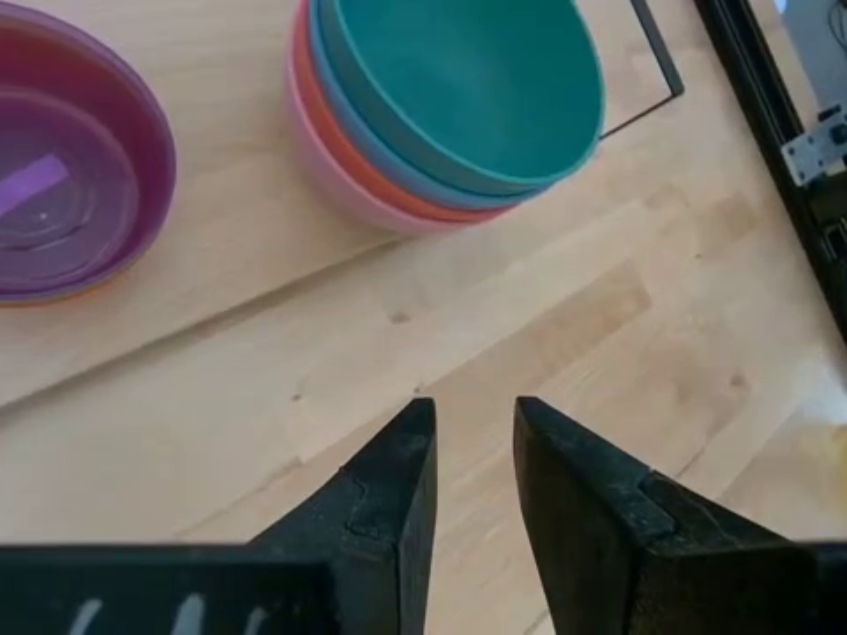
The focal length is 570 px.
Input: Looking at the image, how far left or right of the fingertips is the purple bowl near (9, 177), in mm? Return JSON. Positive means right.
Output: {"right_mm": -189}
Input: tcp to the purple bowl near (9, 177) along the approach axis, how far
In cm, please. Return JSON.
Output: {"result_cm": 15.1}
